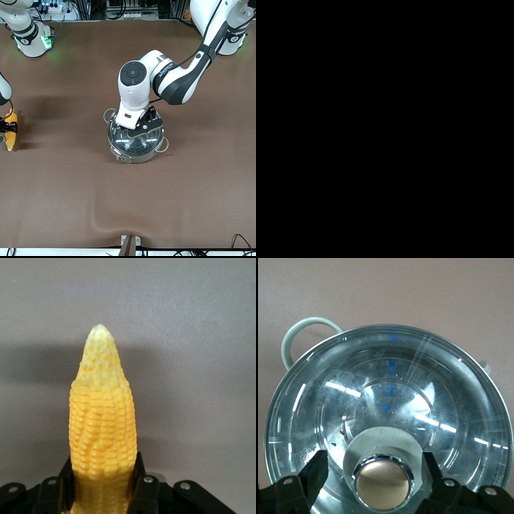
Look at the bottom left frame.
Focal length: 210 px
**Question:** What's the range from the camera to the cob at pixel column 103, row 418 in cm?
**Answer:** 11.7 cm

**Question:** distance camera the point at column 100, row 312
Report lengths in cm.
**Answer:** 15.6 cm

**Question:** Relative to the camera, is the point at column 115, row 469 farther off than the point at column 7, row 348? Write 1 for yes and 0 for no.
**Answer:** 0

